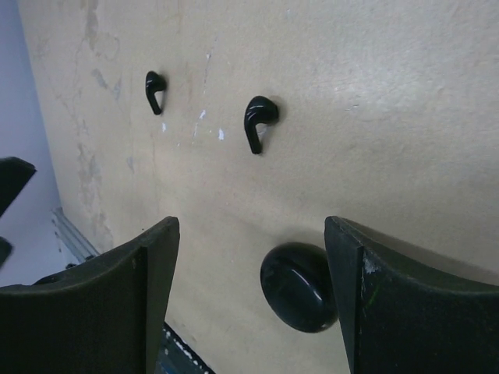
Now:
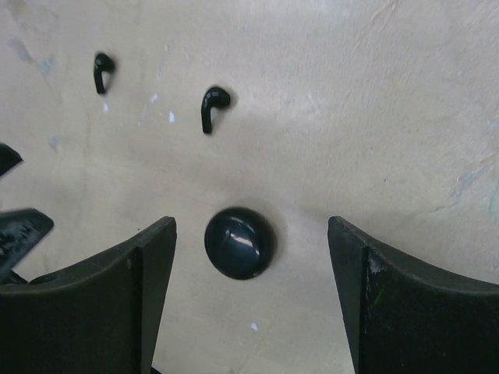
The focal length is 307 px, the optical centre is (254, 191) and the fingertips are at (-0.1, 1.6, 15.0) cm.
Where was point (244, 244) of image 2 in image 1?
[304, 290]
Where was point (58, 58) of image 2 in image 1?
[123, 81]
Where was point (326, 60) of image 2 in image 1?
[402, 41]
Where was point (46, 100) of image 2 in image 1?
[120, 123]
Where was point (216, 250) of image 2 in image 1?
[273, 291]
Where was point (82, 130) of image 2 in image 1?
[149, 150]
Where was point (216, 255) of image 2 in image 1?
[274, 298]
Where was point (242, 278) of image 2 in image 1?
[308, 330]
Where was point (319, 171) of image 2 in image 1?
[391, 191]
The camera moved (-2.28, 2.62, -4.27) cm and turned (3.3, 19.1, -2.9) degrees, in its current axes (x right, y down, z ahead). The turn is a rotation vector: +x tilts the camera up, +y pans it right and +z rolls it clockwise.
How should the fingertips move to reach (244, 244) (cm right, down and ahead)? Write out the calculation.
Same point in image 1: (304, 290)
Lens distortion: small
With the camera's turn undone = (304, 290) rotated by (-3.3, -19.1, 2.9) degrees = (195, 310)
Disparity in y = 310 - 244 = 66 px
Pixels from centre = 310 - 191 = 119 px
Depth = (focal length * move down - pixels from centre * move ahead) / disparity = (307 * 2.62 - 119 * (-4.27)) / 66 = (804.34 - (-508.13)) / 66 = 1312.47 / 66 = 19.9 cm
Right of the camera = (x - centre x) * depth / focal length = (244 - 254) * 19.9 / 307 = -0.6 cm
Down from the camera = (y - centre y) * depth / focal length = (244 - 191) * 19.9 / 307 = 3.4 cm
Offset = (right, down, depth) - fingertips = (-0.6, 3.4, 19.9) - (-0.1, 1.6, 15.0) = (-0.5, 1.8, 4.9) cm
Between the fingers? no
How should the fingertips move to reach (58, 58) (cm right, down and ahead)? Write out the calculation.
Same point in image 1: (123, 81)
Lens distortion: small
With the camera's turn undone = (123, 81) rotated by (-3.3, -19.1, 2.9) degrees = (-12, 67)
Disparity in x = -12 - 58 = -70 px
Pixels from centre = -12 - 254 = -266 px
Depth = (focal length * move right - pixels from centre * move ahead) / disparity = (307 * (-2.28) - (-266) * (-4.27)) / (-70) = (-699.96 - 1135.82) / (-70) = -1835.78 / (-70) = 26.2 cm
Right of the camera ~ -17.0 cm
Down from the camera ~ -11.5 cm
Offset = (right, down, depth) - fingertips = (-17.0, -11.5, 26.2) - (-0.1, 1.6, 15.0) = (-16.9, -13.1, 11.2) cm
Between the fingers? no
